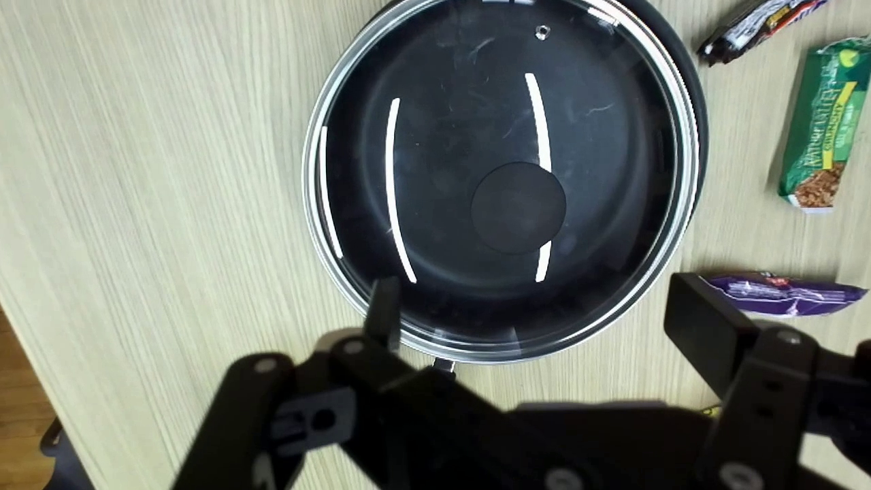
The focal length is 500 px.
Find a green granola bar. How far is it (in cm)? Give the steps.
Position in the image: (835, 77)
Edge pixels: (804, 210), (845, 39)
Size in the image = sqrt((845 - 804)**2 + (210 - 39)**2) = 176 px
Actual size ~ 13.2 cm
Distance from the camera = focal length * actual size / size in the image = 500 * 13.2 / 176 = 37.5 cm
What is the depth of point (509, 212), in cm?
30.0
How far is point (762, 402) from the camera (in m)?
0.084
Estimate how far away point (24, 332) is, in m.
0.469
